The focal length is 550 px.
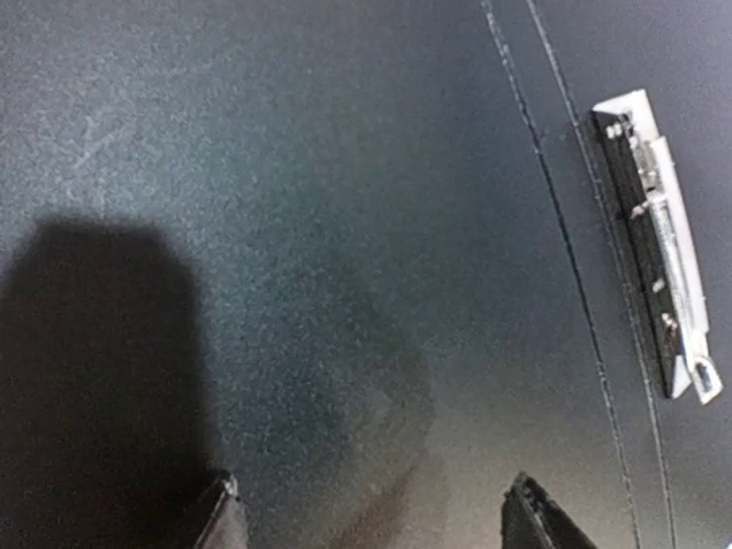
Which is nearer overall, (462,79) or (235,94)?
(235,94)

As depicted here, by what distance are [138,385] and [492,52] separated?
11.4 cm

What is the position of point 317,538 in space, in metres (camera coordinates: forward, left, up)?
(0.107, 0.010, -0.056)

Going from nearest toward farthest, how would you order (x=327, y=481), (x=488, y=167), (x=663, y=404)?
1. (x=327, y=481)
2. (x=488, y=167)
3. (x=663, y=404)

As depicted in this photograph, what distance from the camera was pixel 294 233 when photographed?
10.7cm

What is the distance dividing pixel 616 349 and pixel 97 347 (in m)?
0.134

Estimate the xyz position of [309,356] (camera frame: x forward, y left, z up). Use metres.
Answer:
(0.107, 0.011, -0.016)

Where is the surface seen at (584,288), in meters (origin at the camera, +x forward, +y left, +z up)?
(0.143, -0.060, -0.004)

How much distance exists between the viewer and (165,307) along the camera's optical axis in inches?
3.78

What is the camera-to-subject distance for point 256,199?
104mm

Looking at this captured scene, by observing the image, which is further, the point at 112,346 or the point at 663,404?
the point at 663,404

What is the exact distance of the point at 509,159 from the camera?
0.131 m

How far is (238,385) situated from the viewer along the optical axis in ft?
0.332

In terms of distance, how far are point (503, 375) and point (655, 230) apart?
0.069 m

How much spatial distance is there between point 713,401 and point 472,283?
0.420 ft

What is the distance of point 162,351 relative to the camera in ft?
0.314

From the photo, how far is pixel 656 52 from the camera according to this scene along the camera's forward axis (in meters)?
0.168

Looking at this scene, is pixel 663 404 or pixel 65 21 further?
pixel 663 404

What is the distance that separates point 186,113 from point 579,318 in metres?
0.111

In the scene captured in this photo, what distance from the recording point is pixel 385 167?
0.380ft

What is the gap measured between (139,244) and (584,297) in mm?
112

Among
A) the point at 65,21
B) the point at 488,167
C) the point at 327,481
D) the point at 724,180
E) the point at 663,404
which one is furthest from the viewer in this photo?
the point at 724,180

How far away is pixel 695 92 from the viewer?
0.178 m
